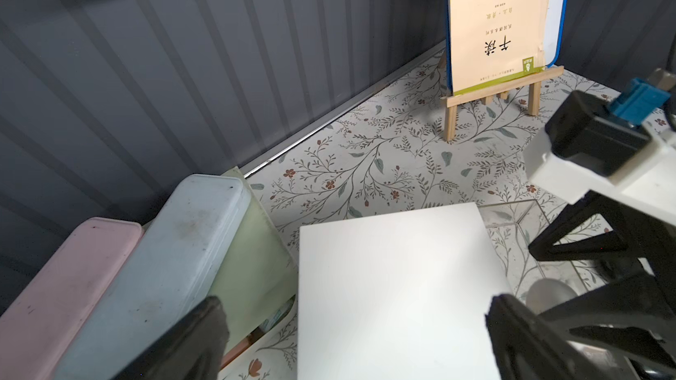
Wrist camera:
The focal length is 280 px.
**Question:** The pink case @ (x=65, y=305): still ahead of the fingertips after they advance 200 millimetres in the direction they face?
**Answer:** no

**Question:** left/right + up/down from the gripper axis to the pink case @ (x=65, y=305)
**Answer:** 264 millimetres to the left, 141 millimetres down

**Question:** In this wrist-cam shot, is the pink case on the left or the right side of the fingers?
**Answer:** left

